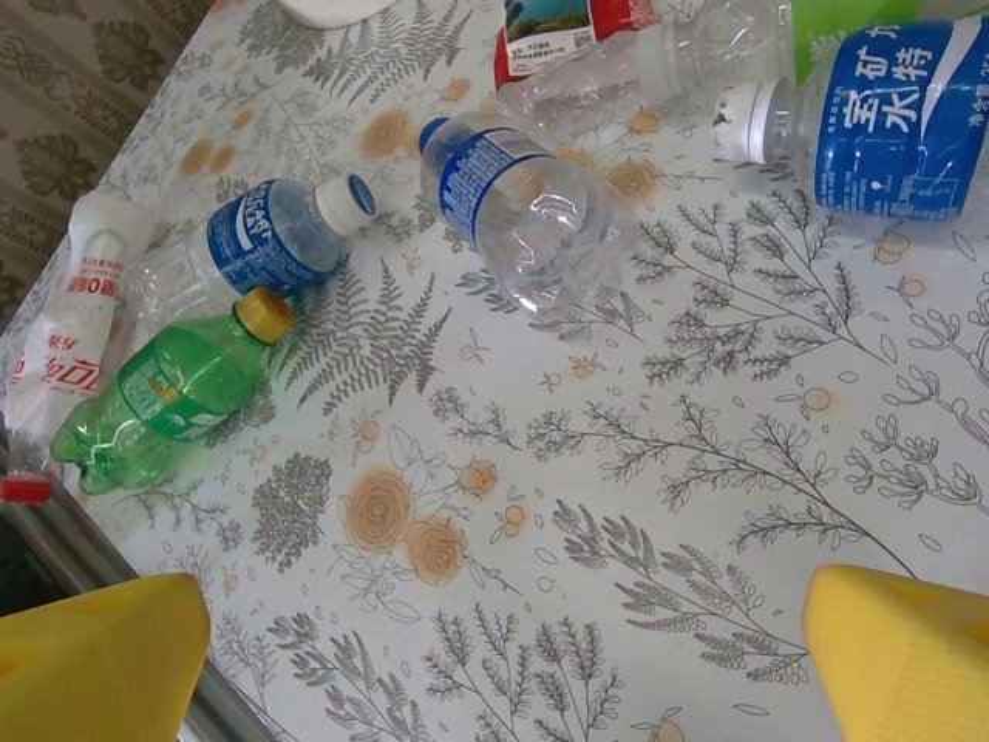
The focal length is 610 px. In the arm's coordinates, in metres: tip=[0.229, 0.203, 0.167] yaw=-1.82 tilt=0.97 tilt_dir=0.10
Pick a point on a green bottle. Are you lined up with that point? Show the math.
Green bottle: pixel (170, 394)
Spot straight below the gripper: (697, 631)
Gap right in the image ~ -0.249 m
Gap up in the image ~ 0.124 m
Image right, in the arm's axes = (cos(yaw), sin(yaw)) = (cos(-1.82), sin(-1.82)) = (-0.247, -0.969)
Image up, in the arm's axes = (-sin(yaw), cos(yaw)) = (0.969, -0.247)
Move = gap right * image right + gap up * image up = -0.249 * (-0.247, -0.969) + 0.124 * (0.969, -0.247) = (0.182, 0.211) m
New position = tip + move = (0.229, 0.203) + (0.182, 0.211) = (0.411, 0.414) m
Length of the move = sqrt(0.182**2 + 0.211**2) = 0.279 m
Lined up (within 0.02 m)? 0.279 >= 0.02, so no
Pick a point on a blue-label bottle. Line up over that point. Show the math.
Blue-label bottle: pixel (512, 195)
Spot straight below the gripper: (697, 631)
Gap right in the image ~ -0.035 m
Gap up in the image ~ 0.162 m
Image right, in the arm's axes = (cos(yaw), sin(yaw)) = (cos(-1.82), sin(-1.82)) = (-0.247, -0.969)
Image up, in the arm's axes = (-sin(yaw), cos(yaw)) = (0.969, -0.247)
Move = gap right * image right + gap up * image up = -0.035 * (-0.247, -0.969) + 0.162 * (0.969, -0.247) = (0.166, -0.006) m
New position = tip + move = (0.229, 0.203) + (0.166, -0.006) = (0.395, 0.197) m
Length of the move = sqrt(0.166**2 + (-0.006)**2) = 0.166 m
Already lined up (within 0.02 m)? 0.166 >= 0.02, so no
